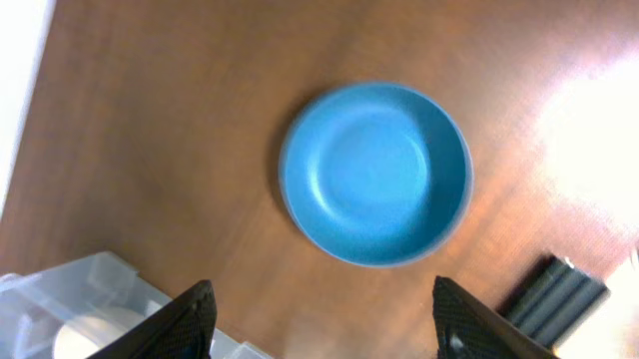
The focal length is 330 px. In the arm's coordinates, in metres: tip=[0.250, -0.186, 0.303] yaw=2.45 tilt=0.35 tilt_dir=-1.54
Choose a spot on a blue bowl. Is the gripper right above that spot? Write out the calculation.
Blue bowl: pixel (375, 166)
Going straight down, the gripper lands at: (379, 166)
Gap right in the picture ≈ -0.003 m
Gap up in the picture ≈ 0.001 m
Picture right, in the arm's axes = (cos(yaw), sin(yaw)) = (cos(2.45), sin(2.45)) = (-0.770, 0.638)
Picture up, in the arm's axes = (-sin(yaw), cos(yaw)) = (-0.638, -0.770)
Move = gap right × picture right + gap up × picture up = -0.003 × (-0.770, 0.638) + 0.001 × (-0.638, -0.770) = (0.002, -0.003) m
Target = tip + move = (0.250, -0.186) + (0.002, -0.003) = (0.252, -0.189) m
Distance to move = √(0.002² + (-0.003)²) = 0.004 m
Lined up (within 0.02 m)? 0.004 < 0.02, so yes
